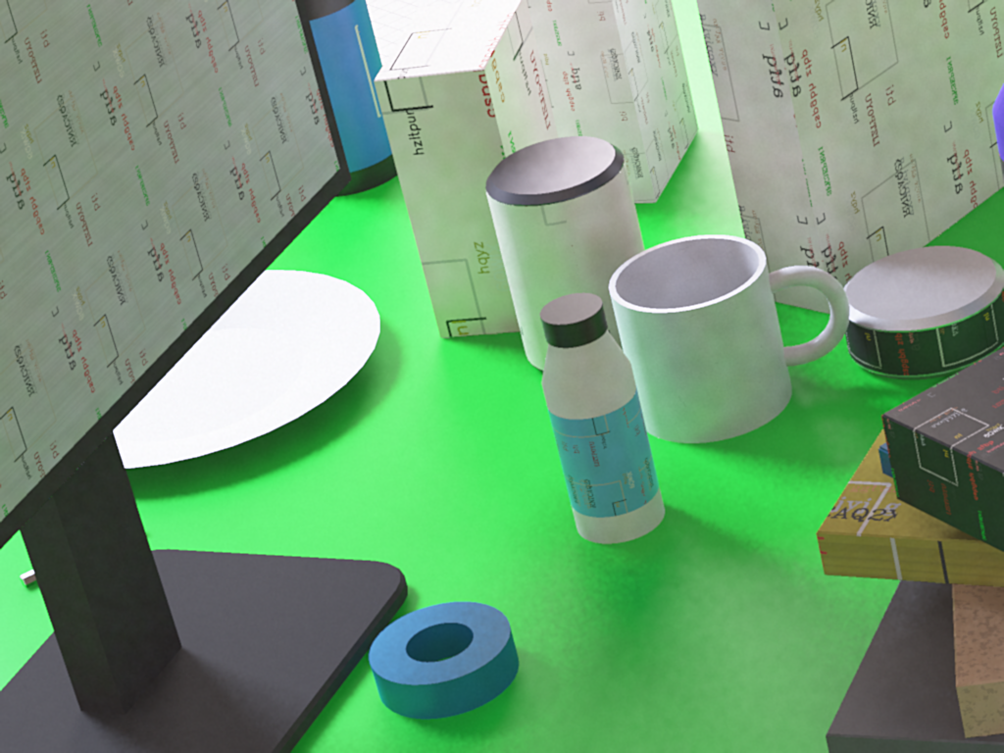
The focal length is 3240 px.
<question>The can at x=926, y=313 is how far from the camera? A rough figure will do.</question>
<answer>Roughly 5 ft</answer>
<question>Give me the range from the camera to the bottle at x=598, y=424. A rough figure will do.</question>
<answer>Roughly 5 ft</answer>
<question>What depth would a depth sensor at the camera report for the box at x=455, y=139? A rough figure will do.</question>
<answer>Roughly 6 ft</answer>
